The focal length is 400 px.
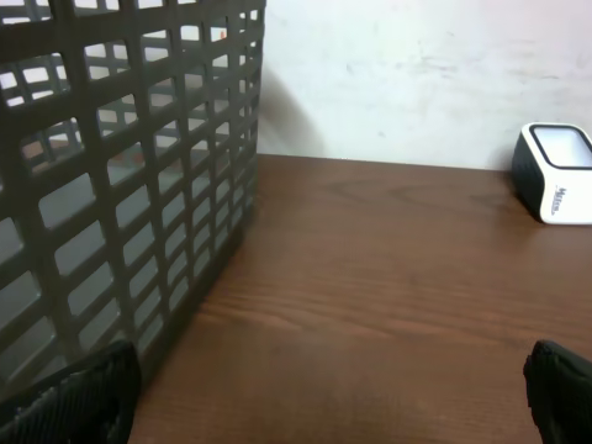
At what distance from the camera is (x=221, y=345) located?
302mm

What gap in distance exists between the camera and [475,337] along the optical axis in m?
0.306

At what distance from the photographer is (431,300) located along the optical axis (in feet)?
1.122

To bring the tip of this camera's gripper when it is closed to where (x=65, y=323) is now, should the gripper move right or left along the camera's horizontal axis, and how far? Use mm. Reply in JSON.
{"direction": "left", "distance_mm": 102}

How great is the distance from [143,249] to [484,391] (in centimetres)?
23.9

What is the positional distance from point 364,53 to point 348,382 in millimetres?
416

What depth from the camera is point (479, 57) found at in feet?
1.630

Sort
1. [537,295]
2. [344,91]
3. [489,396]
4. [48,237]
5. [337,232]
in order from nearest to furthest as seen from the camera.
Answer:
[48,237] → [489,396] → [537,295] → [337,232] → [344,91]

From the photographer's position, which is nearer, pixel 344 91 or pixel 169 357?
pixel 169 357

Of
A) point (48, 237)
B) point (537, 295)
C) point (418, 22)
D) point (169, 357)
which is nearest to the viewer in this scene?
point (48, 237)

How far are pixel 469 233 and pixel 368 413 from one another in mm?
255

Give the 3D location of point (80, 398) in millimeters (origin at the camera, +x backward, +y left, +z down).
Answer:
(-77, 40, 33)

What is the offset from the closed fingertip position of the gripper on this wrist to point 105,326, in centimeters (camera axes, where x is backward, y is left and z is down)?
(-11.0, 10.0, 1.7)

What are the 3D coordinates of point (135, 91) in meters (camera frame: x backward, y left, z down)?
(-0.184, 0.071, -0.058)

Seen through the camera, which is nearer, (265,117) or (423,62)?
(423,62)

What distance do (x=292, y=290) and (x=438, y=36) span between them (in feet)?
1.228

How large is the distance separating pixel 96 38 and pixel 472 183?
19.40 inches

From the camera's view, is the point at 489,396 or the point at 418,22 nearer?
the point at 489,396

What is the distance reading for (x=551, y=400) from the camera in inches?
3.15

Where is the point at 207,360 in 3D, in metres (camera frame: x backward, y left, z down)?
(-0.291, 0.062, 0.099)

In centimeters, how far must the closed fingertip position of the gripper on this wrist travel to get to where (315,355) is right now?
20.9

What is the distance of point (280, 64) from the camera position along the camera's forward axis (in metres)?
0.542

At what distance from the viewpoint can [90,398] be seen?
3.15 inches

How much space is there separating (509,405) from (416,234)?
0.205m

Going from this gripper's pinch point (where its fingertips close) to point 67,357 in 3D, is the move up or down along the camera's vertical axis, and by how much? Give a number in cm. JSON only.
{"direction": "down", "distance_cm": 2.3}

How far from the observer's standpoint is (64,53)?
0.144 m

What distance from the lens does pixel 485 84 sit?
0.512 meters
